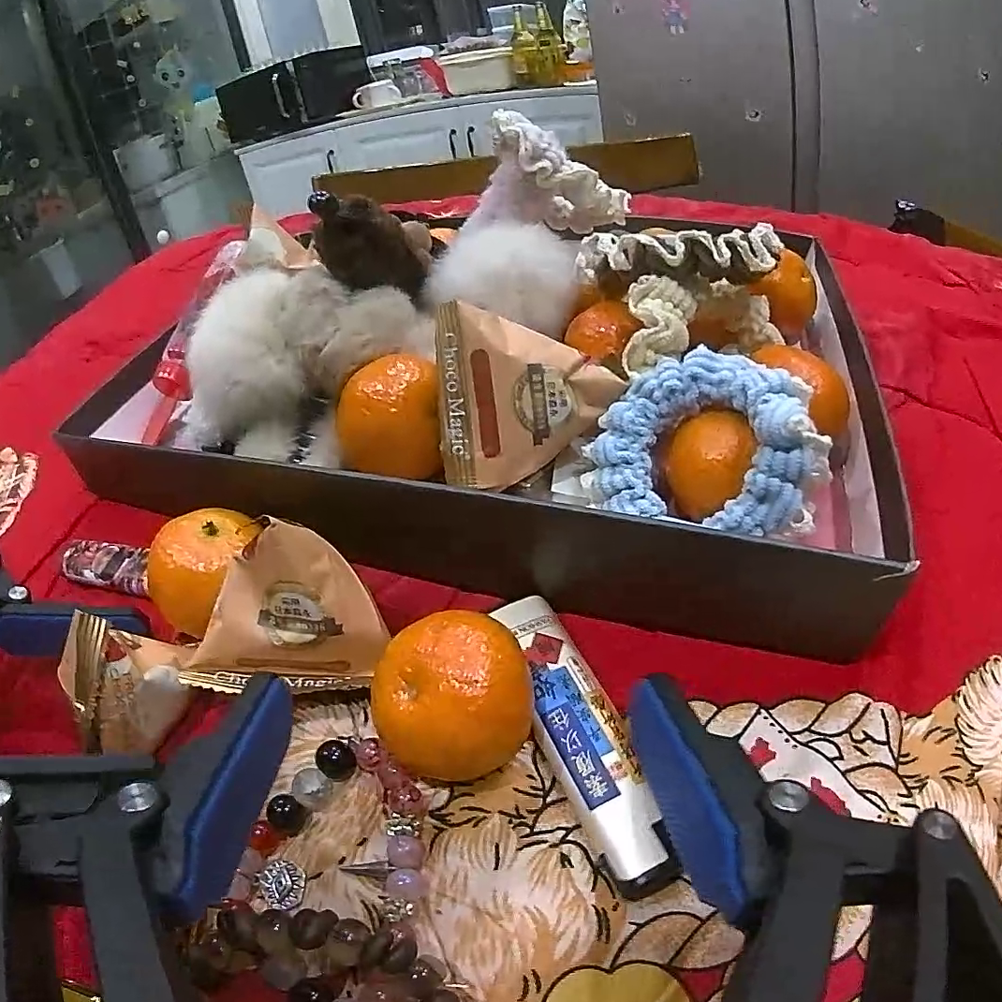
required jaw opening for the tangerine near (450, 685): 3.5 centimeters
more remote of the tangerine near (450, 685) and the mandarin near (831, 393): the mandarin
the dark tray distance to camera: 12.7 centimeters
